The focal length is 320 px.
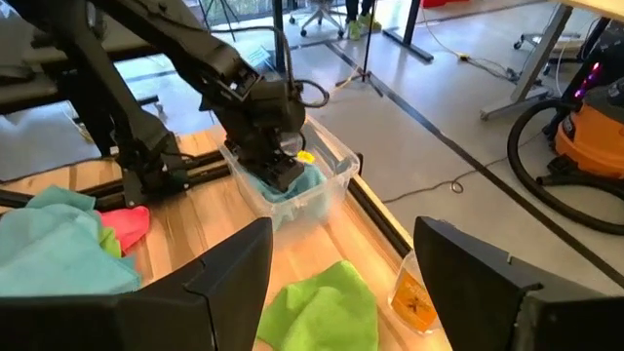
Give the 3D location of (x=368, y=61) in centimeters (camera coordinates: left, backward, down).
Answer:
(-49.0, -307.1, -110.9)

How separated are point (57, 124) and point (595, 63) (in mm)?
3839

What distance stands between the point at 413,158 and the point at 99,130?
1754 mm

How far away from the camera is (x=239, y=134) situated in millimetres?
489

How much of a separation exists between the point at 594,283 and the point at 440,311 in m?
1.98

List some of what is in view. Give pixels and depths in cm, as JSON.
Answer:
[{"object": "orange shop vacuum", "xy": [588, 169], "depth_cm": 191.8}]

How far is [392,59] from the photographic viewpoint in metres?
3.12

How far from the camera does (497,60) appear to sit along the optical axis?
3.16m

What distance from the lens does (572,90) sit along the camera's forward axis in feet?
7.69

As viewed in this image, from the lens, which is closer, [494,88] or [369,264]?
[369,264]

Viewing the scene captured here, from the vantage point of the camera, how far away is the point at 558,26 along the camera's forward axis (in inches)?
84.40

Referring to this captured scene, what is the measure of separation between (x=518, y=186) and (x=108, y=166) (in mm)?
2115

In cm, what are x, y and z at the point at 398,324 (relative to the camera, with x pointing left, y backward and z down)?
(-12.8, -49.9, 23.6)

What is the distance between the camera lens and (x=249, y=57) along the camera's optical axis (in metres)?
2.91

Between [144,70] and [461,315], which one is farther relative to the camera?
[144,70]

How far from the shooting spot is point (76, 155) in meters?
2.00

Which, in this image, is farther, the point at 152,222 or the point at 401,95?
the point at 401,95

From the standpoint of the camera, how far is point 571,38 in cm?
314.5
